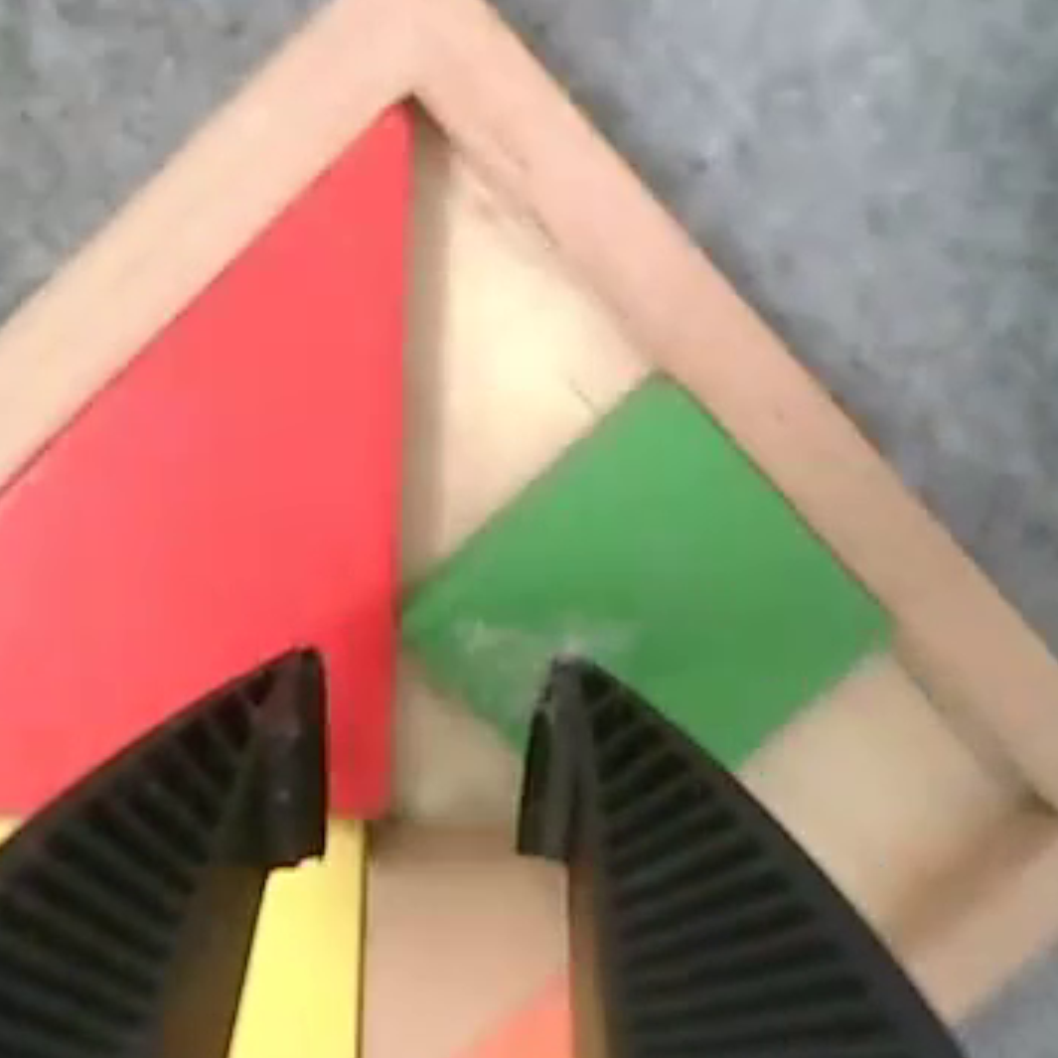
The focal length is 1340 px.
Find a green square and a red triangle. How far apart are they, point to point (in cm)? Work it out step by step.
Green square: pixel (651, 558), depth ≈ 13.3 cm
Red triangle: pixel (201, 529), depth ≈ 12.9 cm
Gap in the image plane ≈ 4.4 cm
Depth gap = 13.3 − 12.9 = 0.4 cm
Total distance = √(gap in the image plane² + depth gap²) = √(4.4² + 0.4²) = 4.4 cm
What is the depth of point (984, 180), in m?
0.137
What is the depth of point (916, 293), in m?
0.139
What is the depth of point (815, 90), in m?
0.134
